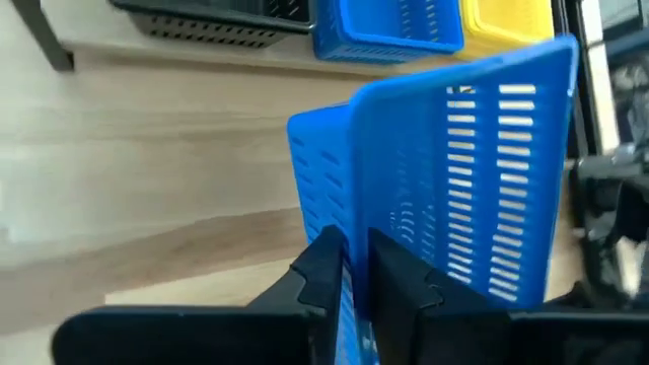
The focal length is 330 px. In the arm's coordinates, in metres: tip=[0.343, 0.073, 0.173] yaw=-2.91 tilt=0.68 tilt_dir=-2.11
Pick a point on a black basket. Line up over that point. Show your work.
Black basket: at (248, 23)
Where the gripper would land: (229, 232)
Gap right in the image ≈ -0.015 m, ignoring height (the point only appears right of the landing spot because of the viewpoint)
Gap up in the image ≈ 0.125 m
Image right, in the arm's axes = (cos(yaw), sin(yaw)) = (cos(-2.91), sin(-2.91)) = (-0.973, -0.230)
Image up, in the arm's axes = (-sin(yaw), cos(yaw)) = (0.230, -0.973)
Move = gap right · image right + gap up · image up = -0.015 · (-0.973, -0.230) + 0.125 · (0.230, -0.973) = (0.043, -0.118) m
Goal = tip + move = (0.343, 0.073) + (0.043, -0.118) = (0.386, -0.045) m
Distance to move = √(0.043² + (-0.118)²) = 0.126 m
Lined up before moving (within 0.02 m)? 0.126 ≥ 0.02, so no
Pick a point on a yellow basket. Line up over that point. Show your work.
Yellow basket: at (523, 19)
Where the gripper would land: (229, 232)
Gap right in the image ≈ 0.251 m
Gap up in the image ≈ 0.205 m
Image right, in the arm's axes = (cos(yaw), sin(yaw)) = (cos(-2.91), sin(-2.91)) = (-0.973, -0.230)
Image up, in the arm's axes = (-sin(yaw), cos(yaw)) = (0.230, -0.973)
Move = gap right · image right + gap up · image up = 0.251 · (-0.973, -0.230) + 0.205 · (0.230, -0.973) = (-0.197, -0.257) m
Goal = tip + move = (0.343, 0.073) + (-0.197, -0.257) = (0.146, -0.184) m
Distance to move = √((-0.197)² + (-0.257)²) = 0.324 m
Lined up before moving (within 0.02 m)? 0.324 ≥ 0.02, so no
